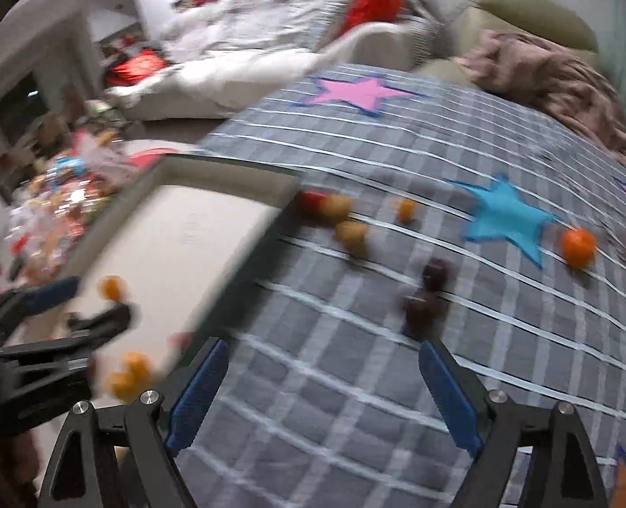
viewer distance to the checked cloth near column 373, row 409: 13.9cm
pixel column 261, row 398 depth from viewpoint: 15.0cm
pixel column 260, row 52 camera distance: 110.2cm
line length pixel column 318, row 76 to the checked cloth near column 373, row 409: 57.2cm
pixel column 331, row 378 depth from viewpoint: 15.3cm
